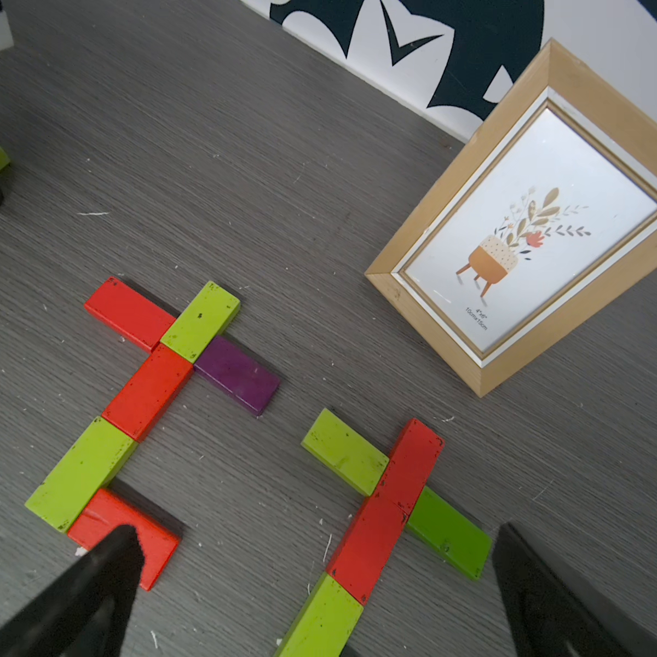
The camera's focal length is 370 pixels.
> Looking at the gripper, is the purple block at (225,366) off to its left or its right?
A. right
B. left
B
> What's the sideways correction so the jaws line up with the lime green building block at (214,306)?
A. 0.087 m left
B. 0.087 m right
A
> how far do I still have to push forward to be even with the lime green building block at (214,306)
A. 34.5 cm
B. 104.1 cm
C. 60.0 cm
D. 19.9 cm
D
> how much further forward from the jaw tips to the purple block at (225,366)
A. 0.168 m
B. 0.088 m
A
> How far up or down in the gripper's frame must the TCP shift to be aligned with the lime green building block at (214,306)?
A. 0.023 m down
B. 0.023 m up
A
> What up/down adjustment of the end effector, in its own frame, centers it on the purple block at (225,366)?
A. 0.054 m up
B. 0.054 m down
B
